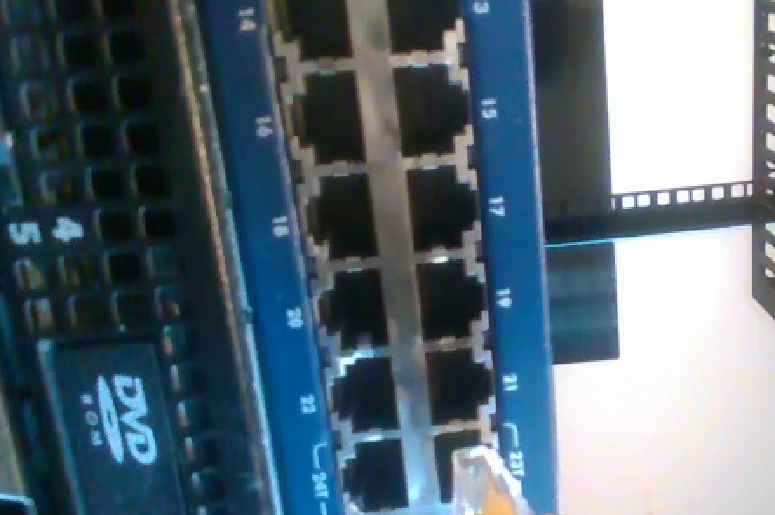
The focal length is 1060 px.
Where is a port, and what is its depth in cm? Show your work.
Pixel: (441, 200)
Endpoints: (439, 168), (447, 247)
Apparent span = √((447 − 439)² + (247 − 168)²) = 79 px
Real span ≈ 1.2 cm
Distance = focal length × real span / apparent span = 1060 × 1.2 / 79 = 16.1 cm
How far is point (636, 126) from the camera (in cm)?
263.8
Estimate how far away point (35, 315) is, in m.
0.145
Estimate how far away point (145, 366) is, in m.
0.148
